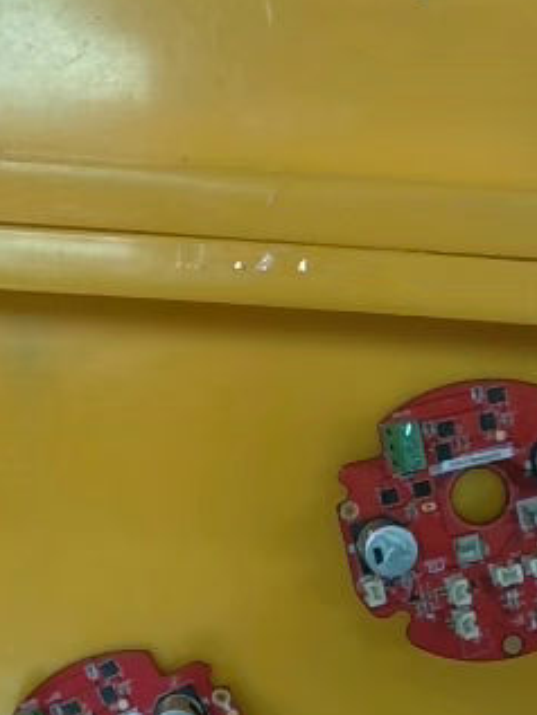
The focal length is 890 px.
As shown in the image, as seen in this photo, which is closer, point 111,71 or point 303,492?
point 111,71

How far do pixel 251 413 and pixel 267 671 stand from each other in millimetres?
90

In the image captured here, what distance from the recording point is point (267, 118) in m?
0.276

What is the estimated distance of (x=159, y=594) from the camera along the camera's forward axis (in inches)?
11.44

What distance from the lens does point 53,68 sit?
268 mm

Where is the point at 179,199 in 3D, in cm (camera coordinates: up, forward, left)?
(3.7, 21.3, 2.1)

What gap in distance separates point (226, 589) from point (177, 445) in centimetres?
5.2

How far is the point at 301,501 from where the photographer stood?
290mm

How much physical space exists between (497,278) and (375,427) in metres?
0.082

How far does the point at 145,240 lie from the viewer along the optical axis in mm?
213

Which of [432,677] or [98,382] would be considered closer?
[98,382]

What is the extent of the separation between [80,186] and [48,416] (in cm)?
9.5

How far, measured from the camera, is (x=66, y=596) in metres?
0.288

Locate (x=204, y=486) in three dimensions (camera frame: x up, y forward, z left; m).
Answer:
(-0.042, 0.287, 0.021)

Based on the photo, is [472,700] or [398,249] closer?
[398,249]

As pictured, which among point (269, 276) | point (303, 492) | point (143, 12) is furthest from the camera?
point (303, 492)

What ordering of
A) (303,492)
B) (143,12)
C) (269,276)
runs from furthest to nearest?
(303,492) → (143,12) → (269,276)

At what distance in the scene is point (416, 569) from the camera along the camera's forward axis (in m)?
0.284

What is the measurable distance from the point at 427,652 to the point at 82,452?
137 millimetres

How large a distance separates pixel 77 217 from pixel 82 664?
159 mm

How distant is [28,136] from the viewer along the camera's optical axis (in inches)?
10.64

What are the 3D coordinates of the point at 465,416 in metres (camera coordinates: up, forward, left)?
(-0.019, 0.289, -0.063)

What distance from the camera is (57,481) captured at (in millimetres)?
283
